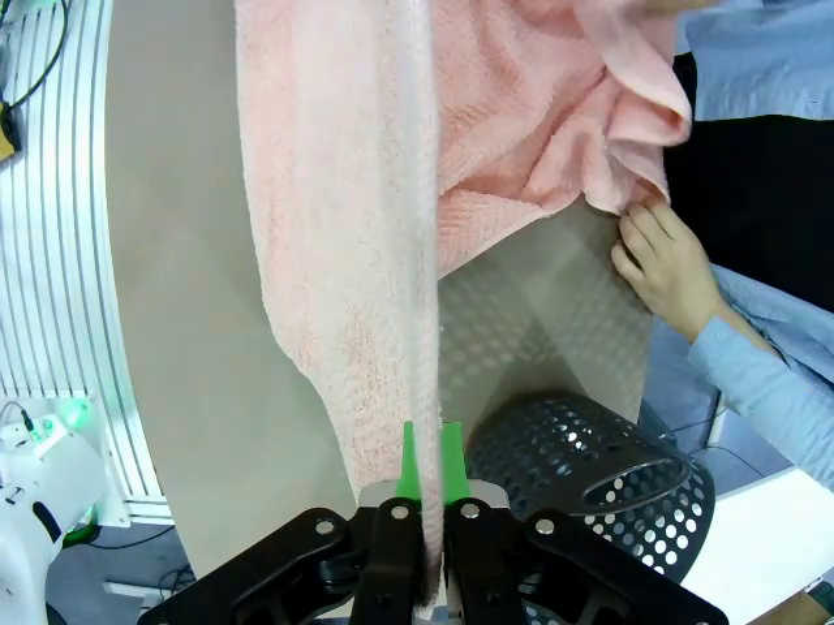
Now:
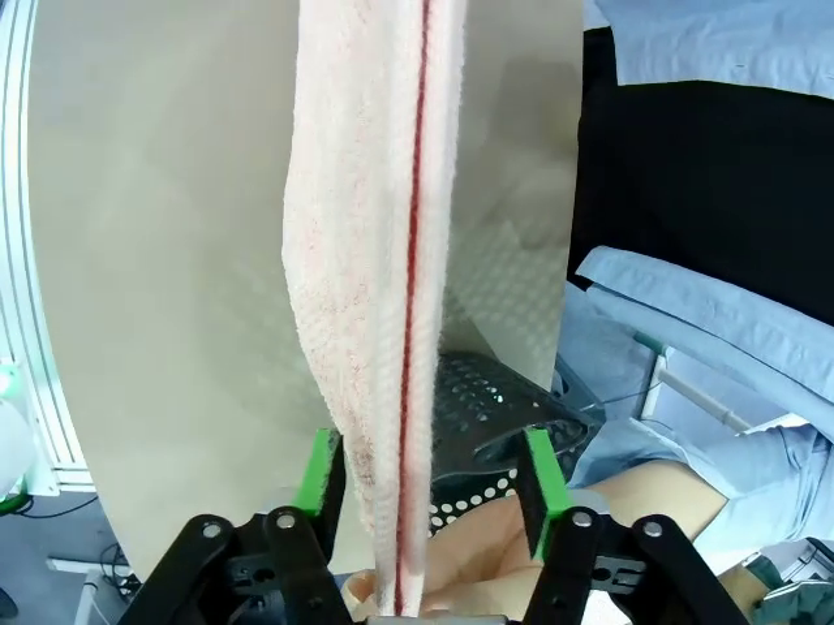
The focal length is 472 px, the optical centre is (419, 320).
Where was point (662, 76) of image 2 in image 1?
[740, 112]
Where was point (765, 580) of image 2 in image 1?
[826, 605]
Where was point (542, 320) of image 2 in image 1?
[631, 355]
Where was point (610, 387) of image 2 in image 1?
[678, 415]
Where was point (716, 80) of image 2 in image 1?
[792, 114]
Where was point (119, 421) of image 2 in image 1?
[205, 459]
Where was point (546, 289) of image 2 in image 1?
[635, 324]
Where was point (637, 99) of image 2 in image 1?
[721, 131]
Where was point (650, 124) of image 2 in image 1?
[733, 159]
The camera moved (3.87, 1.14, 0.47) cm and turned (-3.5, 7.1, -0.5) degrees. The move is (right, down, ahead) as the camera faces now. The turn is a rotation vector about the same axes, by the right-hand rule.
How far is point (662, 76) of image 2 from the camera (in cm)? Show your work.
Match in image 1: (740, 112)
Lens distortion: too large to triangulate
Estimated depth ≈ 37.9 cm
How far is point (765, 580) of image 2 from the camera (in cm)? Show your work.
Match in image 1: (826, 605)
Lens distortion: too large to triangulate
Estimated depth ≈ 111.5 cm
